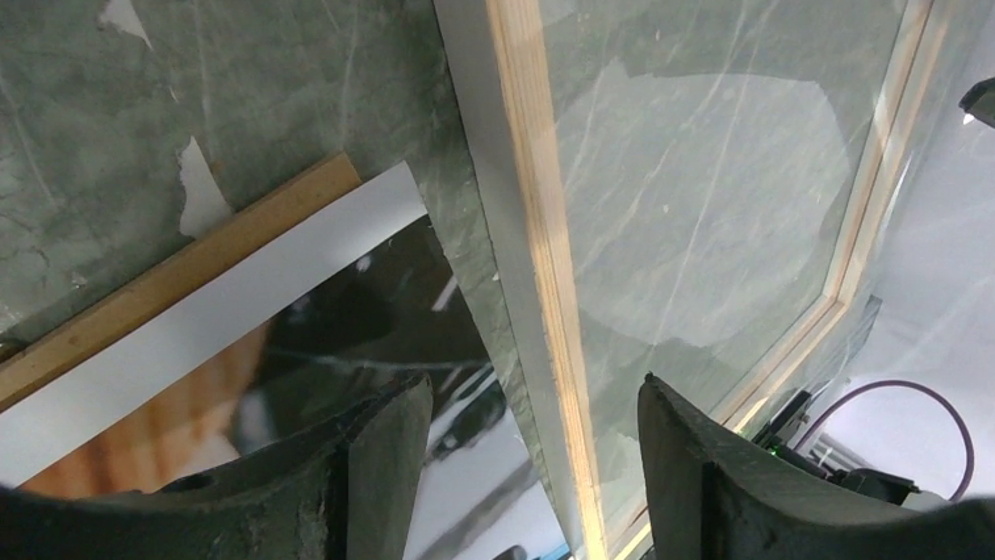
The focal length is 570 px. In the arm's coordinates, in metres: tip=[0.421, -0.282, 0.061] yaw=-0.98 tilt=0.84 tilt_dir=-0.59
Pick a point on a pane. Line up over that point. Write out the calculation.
Pane: at (718, 90)
Going straight down, the gripper lands at: (444, 322)
Error right in the picture ~ 0.145 m
Error up in the picture ~ 0.045 m
Picture right, in the arm's axes = (cos(yaw), sin(yaw)) = (cos(-0.98), sin(-0.98)) = (0.557, -0.830)
Picture up, in the arm's axes = (-sin(yaw), cos(yaw)) = (0.830, 0.557)
Move = error right * picture right + error up * picture up = 0.145 * (0.557, -0.830) + 0.045 * (0.830, 0.557) = (0.118, -0.095) m
New position = tip + move = (0.421, -0.282) + (0.118, -0.095) = (0.539, -0.377) m
Distance to move = sqrt(0.118**2 + (-0.095)**2) = 0.151 m
Already lined up (within 0.02 m)? 0.151 >= 0.02, so no
